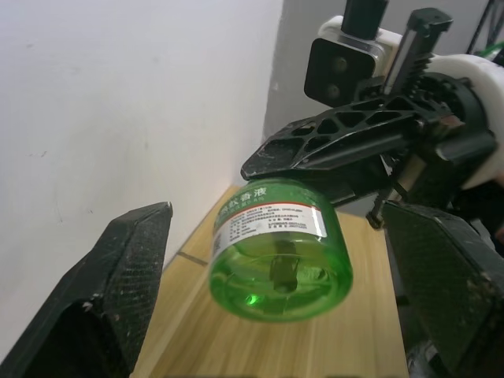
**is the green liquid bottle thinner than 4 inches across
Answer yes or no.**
yes

